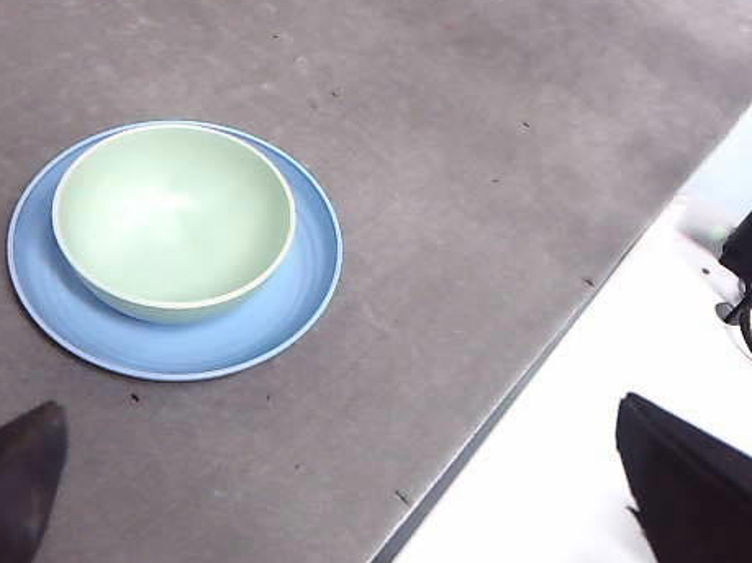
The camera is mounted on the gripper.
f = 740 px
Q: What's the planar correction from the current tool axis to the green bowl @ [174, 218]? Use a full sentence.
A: To center the green bowl @ [174, 218] on the tool axis, the gripper moves 4.5 inches to the left and 3.6 inches down.
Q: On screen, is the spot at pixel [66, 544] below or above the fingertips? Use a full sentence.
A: The spot at pixel [66, 544] appears below the fingertips in the frame.
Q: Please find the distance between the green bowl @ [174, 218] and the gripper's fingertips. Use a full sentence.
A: The green bowl @ [174, 218] is located 15.6 inches from the end effector's fingertips.
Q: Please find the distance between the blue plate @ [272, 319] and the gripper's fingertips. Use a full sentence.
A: The blue plate @ [272, 319] is located 13.5 inches from the end effector's fingertips.
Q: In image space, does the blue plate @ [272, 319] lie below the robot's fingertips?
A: No.
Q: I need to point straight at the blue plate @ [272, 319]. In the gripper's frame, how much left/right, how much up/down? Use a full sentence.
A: The alignment correction needed for the blue plate @ [272, 319] in the tool frame is 1.8 inches to the left and 5.4 inches down.
